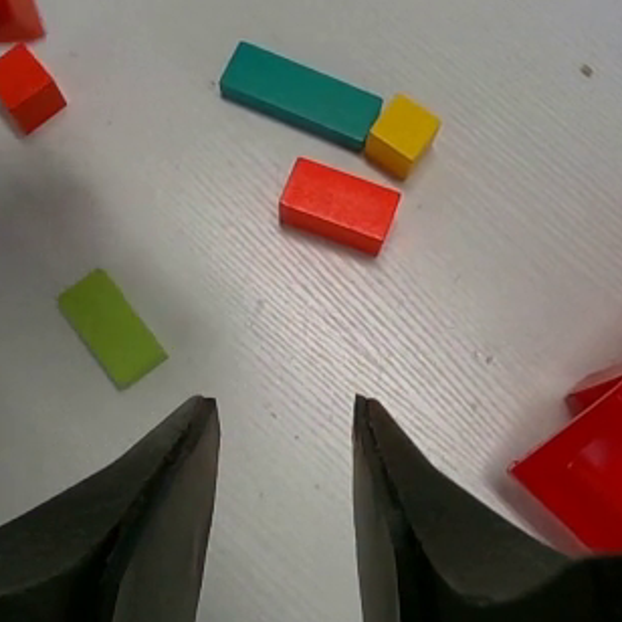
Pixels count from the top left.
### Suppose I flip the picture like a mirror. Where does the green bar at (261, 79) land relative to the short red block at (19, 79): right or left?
left

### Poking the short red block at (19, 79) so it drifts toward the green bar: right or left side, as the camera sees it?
left

